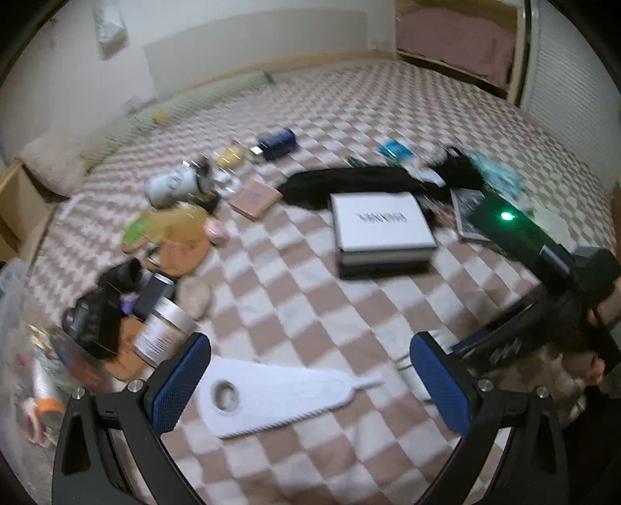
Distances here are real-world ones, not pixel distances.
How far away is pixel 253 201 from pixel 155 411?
1.137ft

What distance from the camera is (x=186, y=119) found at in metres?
0.708

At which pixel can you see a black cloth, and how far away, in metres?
(349, 185), 0.314 metres

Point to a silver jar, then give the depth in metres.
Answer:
(163,334), 0.224 metres

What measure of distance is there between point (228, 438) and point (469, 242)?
389 mm

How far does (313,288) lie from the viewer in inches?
10.91

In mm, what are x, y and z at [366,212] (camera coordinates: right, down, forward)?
(70, -64, 272)

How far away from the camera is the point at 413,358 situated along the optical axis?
103mm

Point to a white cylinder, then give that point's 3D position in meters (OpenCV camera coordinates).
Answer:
(175,188), at (-0.240, -0.140, 0.367)

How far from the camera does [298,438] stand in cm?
18.2

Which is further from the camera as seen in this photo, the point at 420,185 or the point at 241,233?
the point at 241,233

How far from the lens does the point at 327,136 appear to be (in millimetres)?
490

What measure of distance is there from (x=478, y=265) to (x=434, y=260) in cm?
7.0

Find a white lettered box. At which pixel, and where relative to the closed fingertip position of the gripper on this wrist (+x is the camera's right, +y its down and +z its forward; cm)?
[382, 227], offset (8.4, -7.8, 12.5)

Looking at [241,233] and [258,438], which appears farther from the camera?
[241,233]

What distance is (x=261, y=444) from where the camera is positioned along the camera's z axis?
0.181 m

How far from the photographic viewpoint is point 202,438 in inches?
7.21

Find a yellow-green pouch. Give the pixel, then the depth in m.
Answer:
(171,231), 0.344 m

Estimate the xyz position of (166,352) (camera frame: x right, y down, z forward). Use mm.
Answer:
(-160, 97, 223)

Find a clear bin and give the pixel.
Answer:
[23,350]

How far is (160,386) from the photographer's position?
2.67 inches

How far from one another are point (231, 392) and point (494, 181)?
54.1 centimetres

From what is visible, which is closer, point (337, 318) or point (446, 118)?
point (337, 318)
